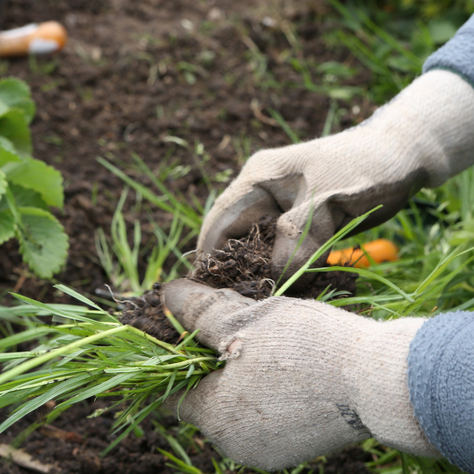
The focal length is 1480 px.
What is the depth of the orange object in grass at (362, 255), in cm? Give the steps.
Edge pixels: (329, 264), (397, 247)
Physical size ≈ 5.2 cm
Apparent size = √((397 − 329)² + (264 − 247)²) = 70 px
Depth = focal length × physical size ÷ apparent size = 1480 × 5.2 ÷ 70 = 109.9 cm
